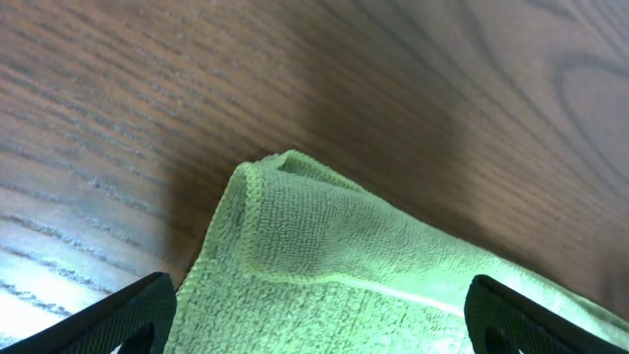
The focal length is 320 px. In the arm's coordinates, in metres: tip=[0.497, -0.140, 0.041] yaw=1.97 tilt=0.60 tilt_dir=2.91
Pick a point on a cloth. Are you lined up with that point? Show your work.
Cloth: pixel (326, 275)
Where the gripper would land if lowered vertically: (286, 266)
Error right in the image ≈ 0.018 m
Error up in the image ≈ -0.006 m
Image right, in the arm's axes = (cos(yaw), sin(yaw)) = (cos(1.97), sin(1.97)) = (-0.389, 0.921)
Image up, in the arm's axes = (-sin(yaw), cos(yaw)) = (-0.921, -0.389)
Move = error right · image right + error up · image up = 0.018 · (-0.389, 0.921) + (-0.006) · (-0.921, -0.389) = (-0.001, 0.019) m
Goal = tip + move = (0.497, -0.140) + (-0.001, 0.019) = (0.496, -0.121) m
Distance to move = √((-0.001)² + 0.019²) = 0.019 m
Lined up (within 0.02 m)? 0.019 < 0.02, so yes
